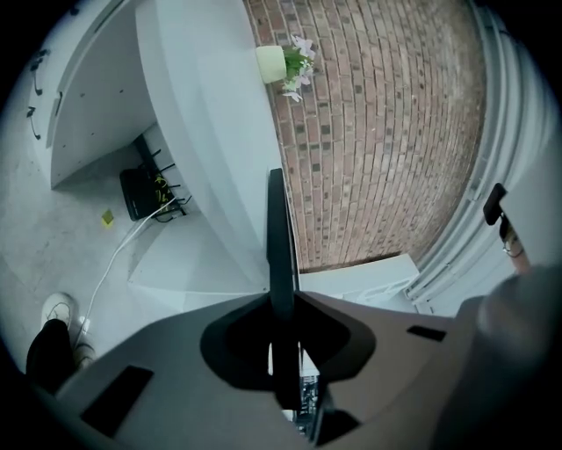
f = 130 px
Please compute the straight-line distance between the spot at pixel <353, 261> and the spot at pixel <356, 181>. I need it in mm. Answer: 856
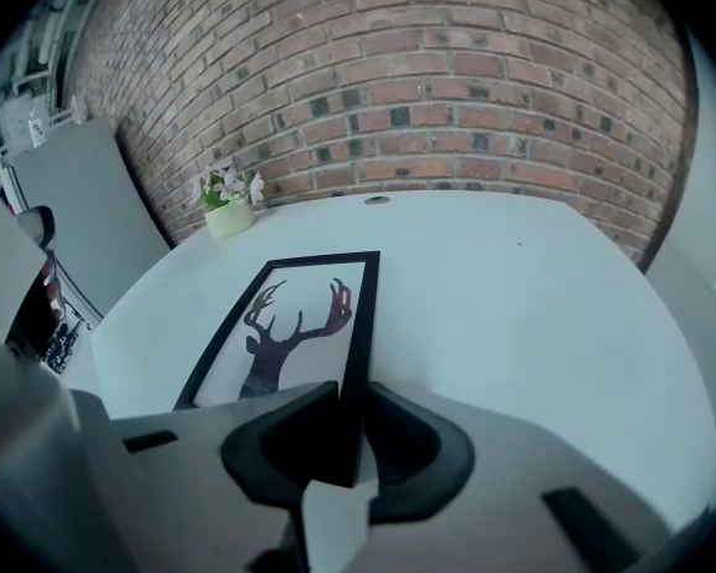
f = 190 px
Please compute the straight-line distance between the spot at pixel <277, 255> and the spot at pixel <245, 159>. I need it in mm. Answer: 436
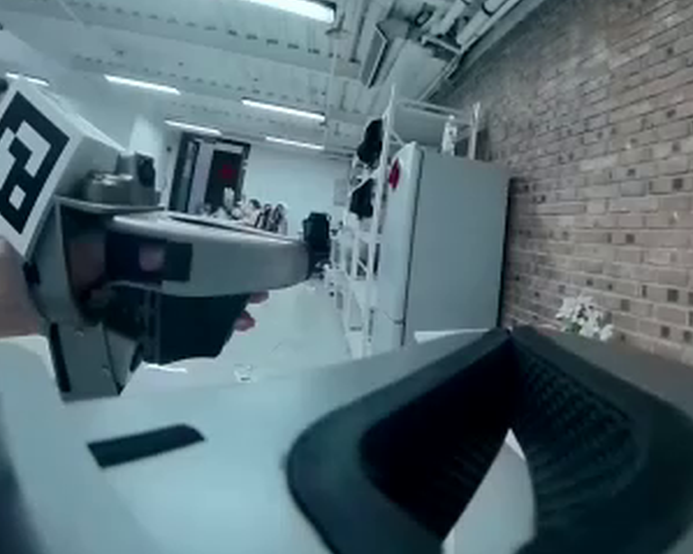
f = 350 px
Please compute the straight-line distance between the spot at pixel <538, 112> and the spot at pixel <455, 79>. I need it in mm. Answer: 1650
